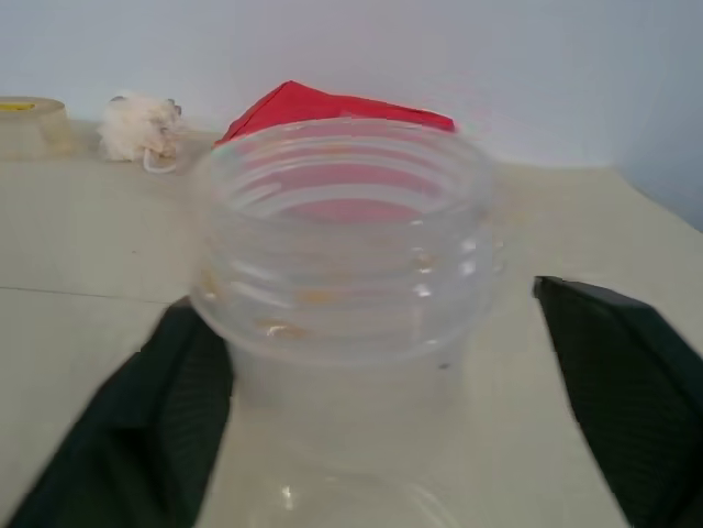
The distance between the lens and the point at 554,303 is 0.09 m.
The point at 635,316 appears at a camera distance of 0.07 m.
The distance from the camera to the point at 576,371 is 0.08 m.
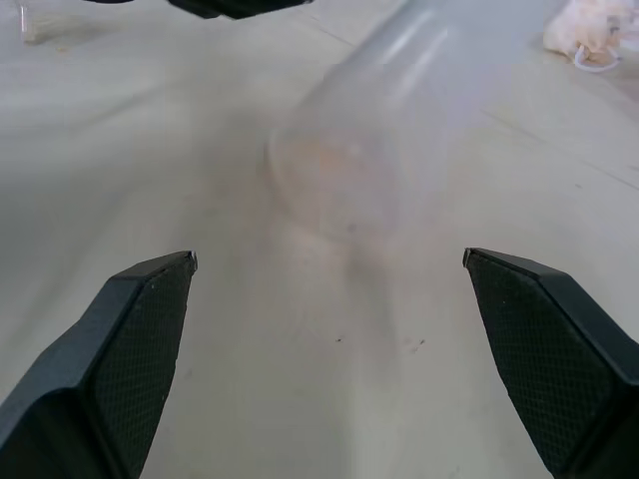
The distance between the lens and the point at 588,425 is 0.06 m.
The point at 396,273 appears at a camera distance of 0.20 m.
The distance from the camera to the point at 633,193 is 0.30 m.
